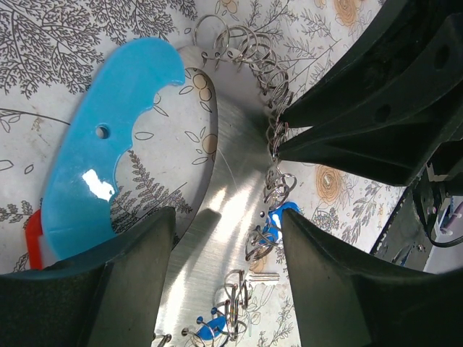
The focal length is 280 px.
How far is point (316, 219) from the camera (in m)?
0.235
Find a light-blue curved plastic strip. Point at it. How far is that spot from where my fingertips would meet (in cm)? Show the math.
Where the fingertips would meet: at (226, 212), depth: about 14.9 cm
Light-blue curved plastic strip: at (81, 189), depth: about 12.0 cm
Forward = object depth - fingertip depth = 12.0 - 14.9 = -2.9 cm
Right of the fingertips: about -6.2 cm
Down from the fingertips: about -1.3 cm
Total distance = sqrt(forward^2 + right^2 + down^2) = sqrt((-2.9)^2 + (-6.2)^2 + (-1.3)^2) = 7.0 cm
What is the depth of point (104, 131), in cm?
12.8
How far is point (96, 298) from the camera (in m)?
0.067
